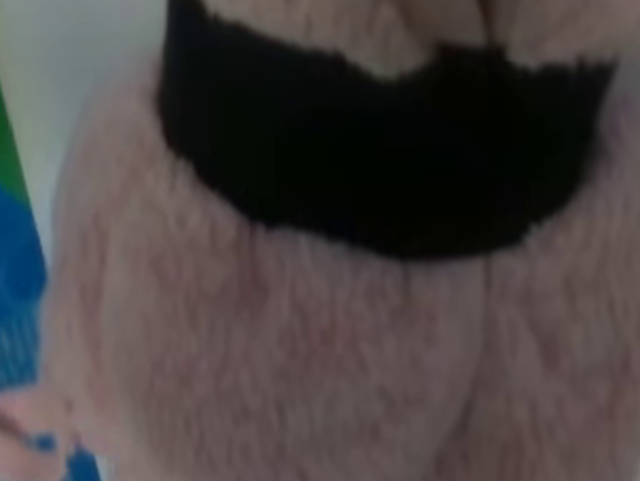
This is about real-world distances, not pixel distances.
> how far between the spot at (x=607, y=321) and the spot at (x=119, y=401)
around 6.5 centimetres
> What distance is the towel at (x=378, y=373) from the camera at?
around 15.4 centimetres
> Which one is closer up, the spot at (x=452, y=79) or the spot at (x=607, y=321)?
the spot at (x=452, y=79)
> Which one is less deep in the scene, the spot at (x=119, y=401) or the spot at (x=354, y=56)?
the spot at (x=354, y=56)
